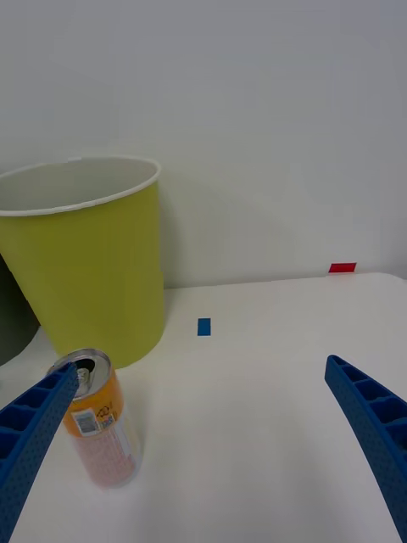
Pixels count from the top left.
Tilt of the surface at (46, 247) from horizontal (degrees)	78 degrees
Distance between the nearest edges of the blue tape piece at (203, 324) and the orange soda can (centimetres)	17.7cm
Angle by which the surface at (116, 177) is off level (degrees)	82 degrees
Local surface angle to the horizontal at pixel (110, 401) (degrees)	90 degrees
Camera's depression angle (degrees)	32 degrees
